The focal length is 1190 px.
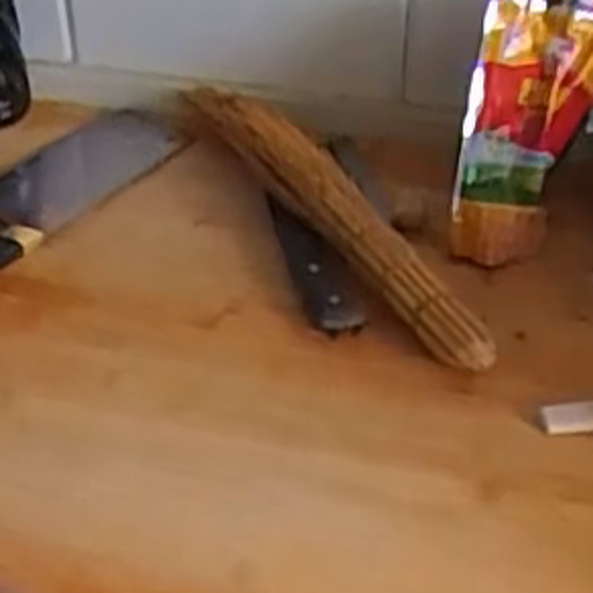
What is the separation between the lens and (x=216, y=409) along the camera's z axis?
81.5cm

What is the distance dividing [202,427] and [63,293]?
0.594ft

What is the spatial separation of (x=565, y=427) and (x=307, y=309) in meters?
0.20

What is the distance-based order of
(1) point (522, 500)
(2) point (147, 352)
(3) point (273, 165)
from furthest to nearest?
(3) point (273, 165) → (2) point (147, 352) → (1) point (522, 500)

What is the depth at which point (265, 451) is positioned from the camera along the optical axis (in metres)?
0.79

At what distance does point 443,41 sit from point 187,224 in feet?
0.79

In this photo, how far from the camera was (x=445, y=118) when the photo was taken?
100.8cm

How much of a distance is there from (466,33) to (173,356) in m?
0.32

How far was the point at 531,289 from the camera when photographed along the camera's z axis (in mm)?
901

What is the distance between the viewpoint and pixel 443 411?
80.0 centimetres

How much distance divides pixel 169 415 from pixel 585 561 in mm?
287

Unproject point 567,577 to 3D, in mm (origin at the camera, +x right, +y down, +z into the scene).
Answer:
(159, 166, 707)

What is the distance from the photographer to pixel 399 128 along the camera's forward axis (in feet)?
3.43

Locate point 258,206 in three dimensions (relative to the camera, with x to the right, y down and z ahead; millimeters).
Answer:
(-30, -71, 947)

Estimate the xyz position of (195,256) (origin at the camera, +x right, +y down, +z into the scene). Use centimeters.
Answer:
(-7.8, -3.1, 92.7)

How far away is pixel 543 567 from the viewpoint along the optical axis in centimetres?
71.4

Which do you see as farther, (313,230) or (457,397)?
(313,230)

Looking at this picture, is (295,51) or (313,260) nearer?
(313,260)

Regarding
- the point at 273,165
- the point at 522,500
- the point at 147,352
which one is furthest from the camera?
the point at 273,165

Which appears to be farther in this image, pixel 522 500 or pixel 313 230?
pixel 313 230

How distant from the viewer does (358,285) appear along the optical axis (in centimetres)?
87.1

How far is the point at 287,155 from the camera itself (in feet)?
3.12

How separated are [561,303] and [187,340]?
0.28m
